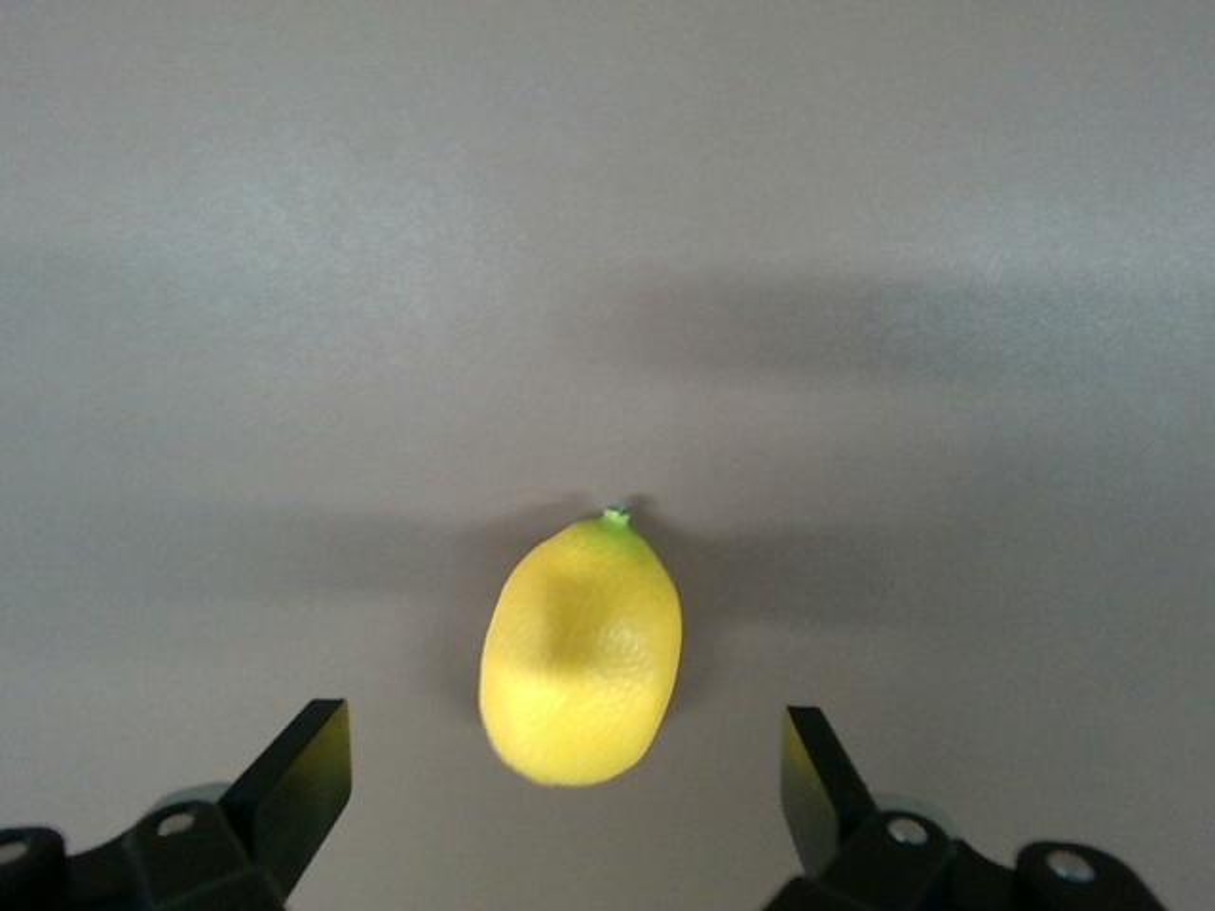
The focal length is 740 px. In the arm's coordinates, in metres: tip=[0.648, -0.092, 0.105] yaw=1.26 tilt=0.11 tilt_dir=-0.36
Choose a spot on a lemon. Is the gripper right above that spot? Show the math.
Lemon: at (578, 651)
Where the gripper would land: (578, 646)
Offset right in the image: about 0.000 m
Offset up in the image: about -0.002 m
Image right, in the arm's axes = (cos(yaw), sin(yaw)) = (cos(1.26), sin(1.26)) = (0.306, 0.952)
Image up, in the arm's axes = (-sin(yaw), cos(yaw)) = (-0.952, 0.306)
Move = offset right * image right + offset up * image up = 0.000 * (0.306, 0.952) + (-0.002) * (-0.952, 0.306) = (0.002, -0.001) m
New position = tip + move = (0.648, -0.092) + (0.002, -0.001) = (0.650, -0.093) m
Length of the move = sqrt(0.002^2 + (-0.001)^2) = 0.002 m
Lined up (within 0.02 m)? 0.002 < 0.02, so yes
